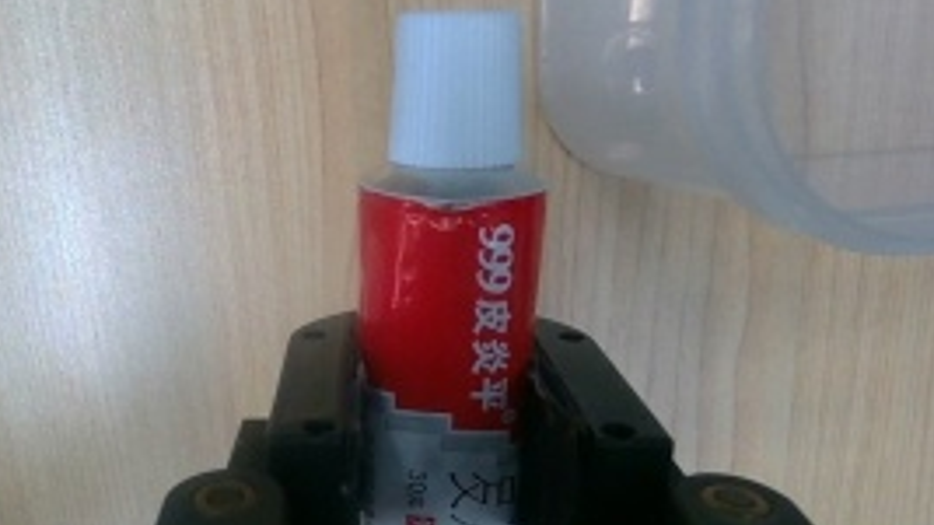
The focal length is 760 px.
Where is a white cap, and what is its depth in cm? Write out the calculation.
Location: (456, 89)
Edge pixels: (456, 12), (456, 169)
Span in pixels = 169 − 12 = 157 px
Actual span ≈ 1.7 cm
Distance = focal length × actual span ÷ span in pixels = 760 × 1.7 ÷ 157 = 8.2 cm
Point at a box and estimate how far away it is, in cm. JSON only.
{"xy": [827, 85], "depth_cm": 21.4}
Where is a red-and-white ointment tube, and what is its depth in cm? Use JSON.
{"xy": [435, 330], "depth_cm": 8.6}
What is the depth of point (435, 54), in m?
0.083
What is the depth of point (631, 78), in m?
0.208
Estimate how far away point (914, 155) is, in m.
0.222
